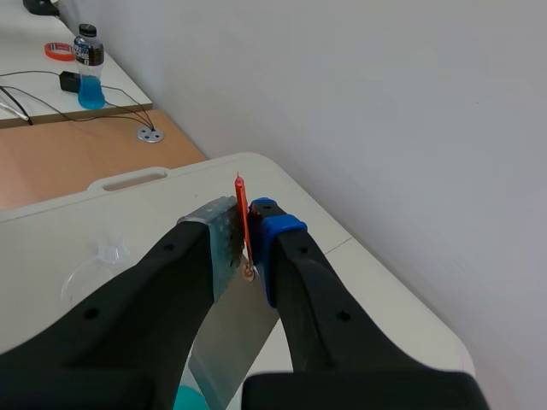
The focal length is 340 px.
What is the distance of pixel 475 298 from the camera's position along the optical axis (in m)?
0.562

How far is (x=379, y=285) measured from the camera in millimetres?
544

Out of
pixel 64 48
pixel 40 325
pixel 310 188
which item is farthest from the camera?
pixel 64 48

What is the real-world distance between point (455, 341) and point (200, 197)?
0.467m

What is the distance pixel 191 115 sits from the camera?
3.206 feet

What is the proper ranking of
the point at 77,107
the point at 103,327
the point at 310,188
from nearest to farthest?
1. the point at 103,327
2. the point at 310,188
3. the point at 77,107

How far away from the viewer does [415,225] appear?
0.599 m

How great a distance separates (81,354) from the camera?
0.178 ft

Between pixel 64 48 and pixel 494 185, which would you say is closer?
pixel 494 185

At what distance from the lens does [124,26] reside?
108.2 centimetres

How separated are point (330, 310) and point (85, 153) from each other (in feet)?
3.089

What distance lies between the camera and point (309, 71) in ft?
2.134

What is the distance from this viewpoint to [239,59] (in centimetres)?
77.1

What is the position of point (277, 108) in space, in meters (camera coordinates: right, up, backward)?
(-0.002, 0.210, -0.740)

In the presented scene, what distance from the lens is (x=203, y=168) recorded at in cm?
61.5

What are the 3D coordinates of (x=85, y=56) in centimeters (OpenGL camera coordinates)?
(-50.1, 38.2, -86.0)

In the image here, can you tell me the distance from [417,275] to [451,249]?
8.9 cm

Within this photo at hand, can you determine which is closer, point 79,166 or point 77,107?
point 79,166

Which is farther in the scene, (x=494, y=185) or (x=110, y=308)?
(x=494, y=185)

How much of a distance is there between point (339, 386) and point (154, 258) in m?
0.058

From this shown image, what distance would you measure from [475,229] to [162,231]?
0.486 m

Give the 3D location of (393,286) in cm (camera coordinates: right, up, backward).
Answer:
(19.2, -13.9, -55.5)

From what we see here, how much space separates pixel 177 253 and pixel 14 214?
1.530ft
